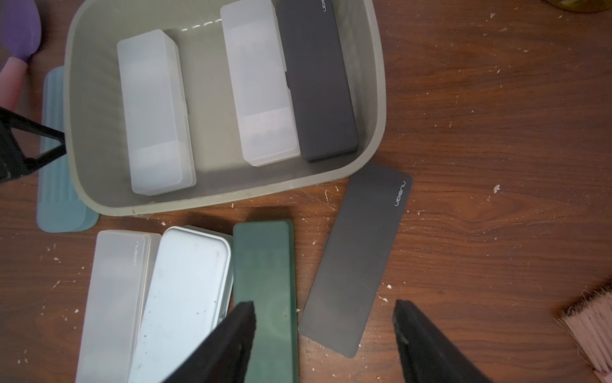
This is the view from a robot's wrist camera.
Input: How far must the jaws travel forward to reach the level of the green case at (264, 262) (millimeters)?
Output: 125 millimeters
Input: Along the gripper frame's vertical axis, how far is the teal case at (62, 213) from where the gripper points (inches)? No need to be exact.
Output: down: 3 inches
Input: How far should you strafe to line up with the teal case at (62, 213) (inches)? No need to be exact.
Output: left: 14 inches
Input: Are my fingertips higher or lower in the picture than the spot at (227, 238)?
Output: lower
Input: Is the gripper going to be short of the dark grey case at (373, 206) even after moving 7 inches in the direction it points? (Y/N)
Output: N
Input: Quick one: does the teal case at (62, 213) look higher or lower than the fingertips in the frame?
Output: higher
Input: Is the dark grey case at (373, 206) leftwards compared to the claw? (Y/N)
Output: N
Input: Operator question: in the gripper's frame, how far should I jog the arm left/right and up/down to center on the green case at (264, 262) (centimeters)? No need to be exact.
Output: left: 6 centimeters and down: 9 centimeters
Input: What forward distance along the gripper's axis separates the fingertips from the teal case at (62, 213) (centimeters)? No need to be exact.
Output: 19 centimeters
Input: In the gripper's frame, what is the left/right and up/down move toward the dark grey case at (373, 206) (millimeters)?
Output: right: 65 millimeters and down: 34 millimeters
